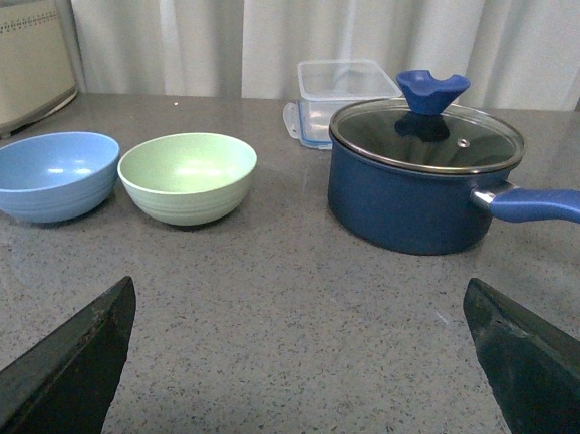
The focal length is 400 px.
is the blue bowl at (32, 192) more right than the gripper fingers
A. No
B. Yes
A
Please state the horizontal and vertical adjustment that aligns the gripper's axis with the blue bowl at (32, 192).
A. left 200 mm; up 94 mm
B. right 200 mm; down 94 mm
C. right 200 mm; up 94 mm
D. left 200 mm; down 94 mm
D
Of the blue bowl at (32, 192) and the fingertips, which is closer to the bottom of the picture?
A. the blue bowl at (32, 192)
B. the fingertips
B
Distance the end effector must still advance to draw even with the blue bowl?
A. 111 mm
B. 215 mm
B
